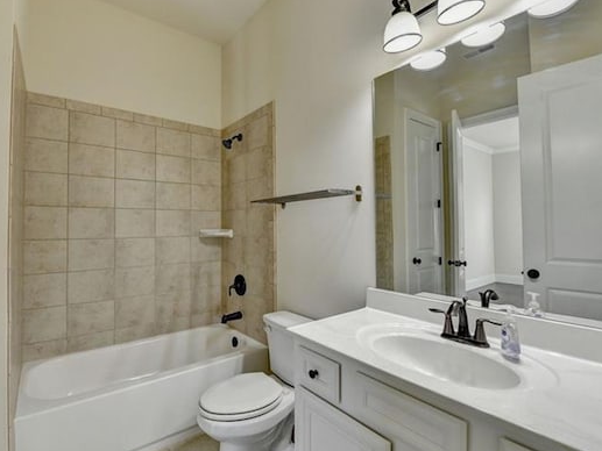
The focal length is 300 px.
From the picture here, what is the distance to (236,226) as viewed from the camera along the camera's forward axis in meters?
2.40

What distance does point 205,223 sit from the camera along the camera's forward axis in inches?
98.4

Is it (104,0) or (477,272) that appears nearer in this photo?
(477,272)

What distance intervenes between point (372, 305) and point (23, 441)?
5.50 feet

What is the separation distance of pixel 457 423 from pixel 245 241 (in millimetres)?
1831

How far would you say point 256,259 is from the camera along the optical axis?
2.18 meters

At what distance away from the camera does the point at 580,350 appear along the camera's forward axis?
3.01 feet

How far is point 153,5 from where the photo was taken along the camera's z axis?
81.2 inches

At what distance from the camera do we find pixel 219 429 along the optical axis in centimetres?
124

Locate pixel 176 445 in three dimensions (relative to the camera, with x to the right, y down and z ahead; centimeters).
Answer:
(-72, 126, 163)

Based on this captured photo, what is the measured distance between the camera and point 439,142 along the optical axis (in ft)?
4.32

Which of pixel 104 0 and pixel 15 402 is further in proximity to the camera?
pixel 104 0

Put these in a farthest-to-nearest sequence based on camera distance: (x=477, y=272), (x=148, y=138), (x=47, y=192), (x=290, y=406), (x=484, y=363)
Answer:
1. (x=148, y=138)
2. (x=47, y=192)
3. (x=290, y=406)
4. (x=477, y=272)
5. (x=484, y=363)

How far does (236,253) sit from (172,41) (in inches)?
71.4

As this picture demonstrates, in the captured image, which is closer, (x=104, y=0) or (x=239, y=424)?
(x=239, y=424)

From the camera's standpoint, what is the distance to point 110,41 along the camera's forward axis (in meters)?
2.03

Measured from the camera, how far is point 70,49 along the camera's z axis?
1.88 meters

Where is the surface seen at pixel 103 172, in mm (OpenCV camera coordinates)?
(-1418, -375, 1990)

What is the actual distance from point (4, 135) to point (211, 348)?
6.31 ft

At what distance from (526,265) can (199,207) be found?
2.15 metres

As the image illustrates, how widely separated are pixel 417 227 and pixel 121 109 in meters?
2.15

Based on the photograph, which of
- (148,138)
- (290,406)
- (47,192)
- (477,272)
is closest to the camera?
(477,272)

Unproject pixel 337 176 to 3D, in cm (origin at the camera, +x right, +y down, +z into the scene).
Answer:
(18, -26, 164)
